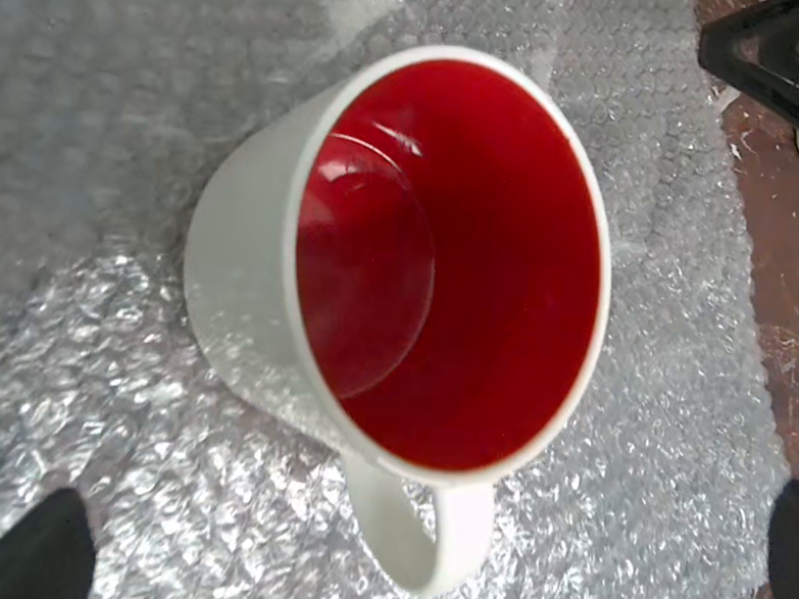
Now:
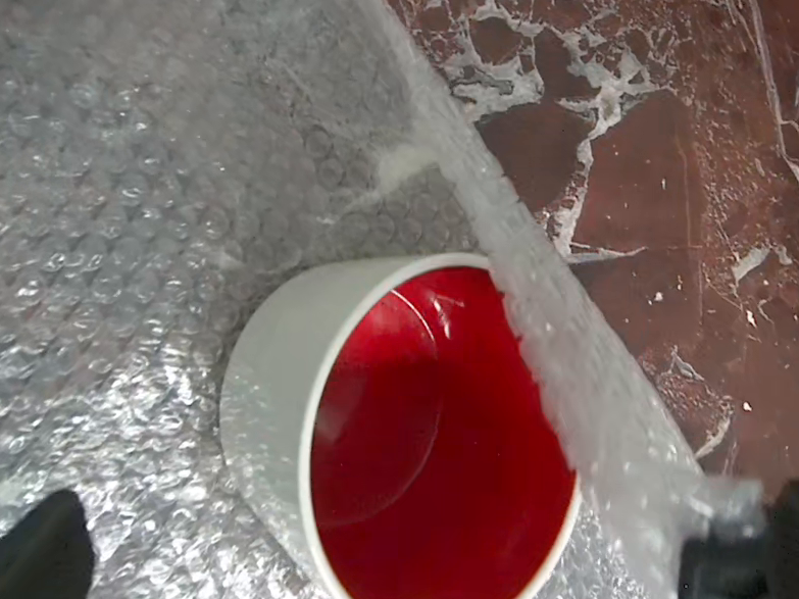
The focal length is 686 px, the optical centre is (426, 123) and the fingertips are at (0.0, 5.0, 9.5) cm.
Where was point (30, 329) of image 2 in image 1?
out of view
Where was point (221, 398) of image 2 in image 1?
[185, 284]
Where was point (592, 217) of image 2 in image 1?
[568, 60]
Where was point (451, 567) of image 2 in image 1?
[479, 404]
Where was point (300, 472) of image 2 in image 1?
[294, 329]
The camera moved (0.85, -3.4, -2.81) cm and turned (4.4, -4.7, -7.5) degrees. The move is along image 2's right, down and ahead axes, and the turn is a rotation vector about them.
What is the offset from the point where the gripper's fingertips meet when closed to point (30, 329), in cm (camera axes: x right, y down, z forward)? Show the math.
Match in image 1: out of view, so can't triangulate
Depth ≈ 20.0 cm
Right of the camera ≈ -11.6 cm
Down from the camera ≈ 5.6 cm
From the fingertips = (right, down, depth) − fingertips = (-11.6, 5.6, 20.0) − (0.0, 5.0, 9.5) = (-11.6, 0.6, 10.5) cm
Between the fingers? no
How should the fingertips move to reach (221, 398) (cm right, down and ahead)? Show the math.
Match in image 1: (185, 284)
Lens distortion: small, but non-square pixels can throw off triangulation
Depth ≈ 21.8 cm
Right of the camera ≈ -6.5 cm
Down from the camera ≈ 8.2 cm
From the fingertips = (right, down, depth) − fingertips = (-6.5, 8.2, 21.8) − (0.0, 5.0, 9.5) = (-6.5, 3.2, 12.3) cm
Between the fingers? no
